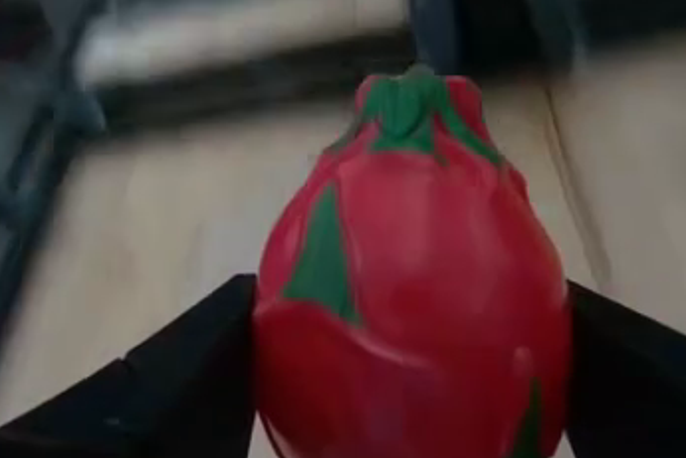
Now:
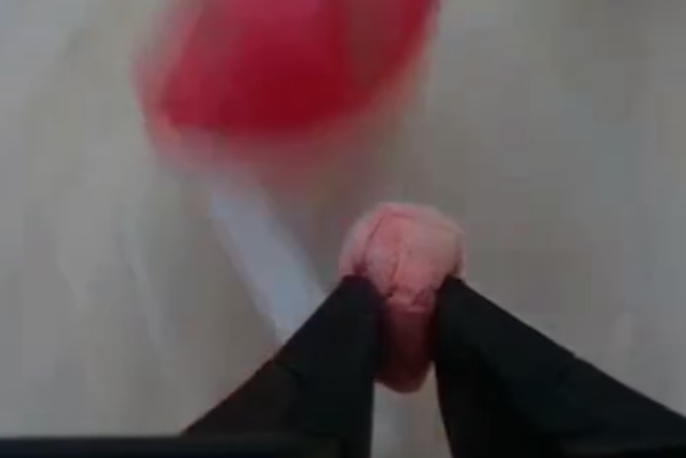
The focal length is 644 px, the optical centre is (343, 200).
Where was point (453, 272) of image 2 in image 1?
on the gripper
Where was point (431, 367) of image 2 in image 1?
on the gripper
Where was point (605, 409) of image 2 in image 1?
on the gripper
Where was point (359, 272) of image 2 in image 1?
on the gripper
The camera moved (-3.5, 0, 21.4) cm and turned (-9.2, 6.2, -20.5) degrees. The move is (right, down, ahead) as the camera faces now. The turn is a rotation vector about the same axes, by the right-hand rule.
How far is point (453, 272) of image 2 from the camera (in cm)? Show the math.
Same point in image 1: it moves with the camera, so can't triangulate
Estimated depth ≈ 10.6 cm
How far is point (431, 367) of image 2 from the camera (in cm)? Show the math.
Same point in image 1: it moves with the camera, so can't triangulate
Estimated depth ≈ 10.2 cm
